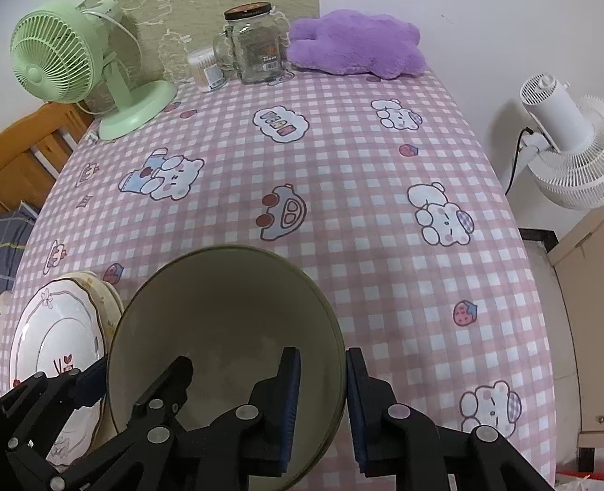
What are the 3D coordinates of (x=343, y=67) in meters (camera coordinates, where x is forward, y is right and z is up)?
(0.404, 0.061, 0.294)

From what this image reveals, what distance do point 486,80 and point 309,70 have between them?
39.4cm

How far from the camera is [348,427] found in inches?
7.06

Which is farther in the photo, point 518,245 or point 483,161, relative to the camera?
point 483,161

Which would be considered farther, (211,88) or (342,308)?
(211,88)

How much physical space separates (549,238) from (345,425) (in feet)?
4.483

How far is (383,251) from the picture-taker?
24.9cm

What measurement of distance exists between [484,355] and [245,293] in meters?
0.196

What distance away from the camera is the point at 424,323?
21.2 centimetres

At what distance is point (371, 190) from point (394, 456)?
0.846ft

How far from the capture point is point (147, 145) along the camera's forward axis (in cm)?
38.1

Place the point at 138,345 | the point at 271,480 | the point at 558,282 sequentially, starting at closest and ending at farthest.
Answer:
the point at 271,480, the point at 138,345, the point at 558,282

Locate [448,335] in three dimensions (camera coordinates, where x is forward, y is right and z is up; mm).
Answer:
(205, 119, -70)

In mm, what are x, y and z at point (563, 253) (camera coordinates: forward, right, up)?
(873, 1127, 14)

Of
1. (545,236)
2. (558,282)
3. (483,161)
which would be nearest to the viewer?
(483,161)

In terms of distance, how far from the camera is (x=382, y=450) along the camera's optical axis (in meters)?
0.061

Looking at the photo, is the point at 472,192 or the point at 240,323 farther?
the point at 472,192

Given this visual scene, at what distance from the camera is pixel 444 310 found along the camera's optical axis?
0.215 m

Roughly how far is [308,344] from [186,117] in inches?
16.26

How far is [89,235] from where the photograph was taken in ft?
0.999

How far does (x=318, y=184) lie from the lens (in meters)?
0.296

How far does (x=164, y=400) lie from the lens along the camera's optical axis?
0.370 feet

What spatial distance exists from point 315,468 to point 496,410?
0.153 meters
